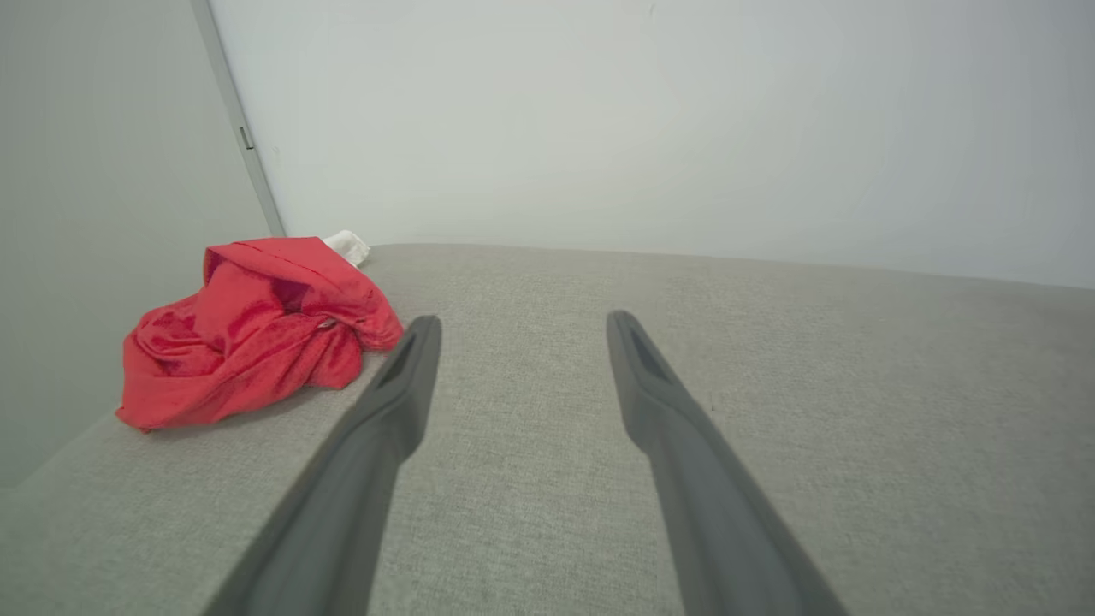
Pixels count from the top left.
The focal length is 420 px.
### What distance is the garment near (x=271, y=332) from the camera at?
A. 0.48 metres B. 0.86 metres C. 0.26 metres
C. 0.26 metres

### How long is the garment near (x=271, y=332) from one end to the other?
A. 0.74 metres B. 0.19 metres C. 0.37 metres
B. 0.19 metres

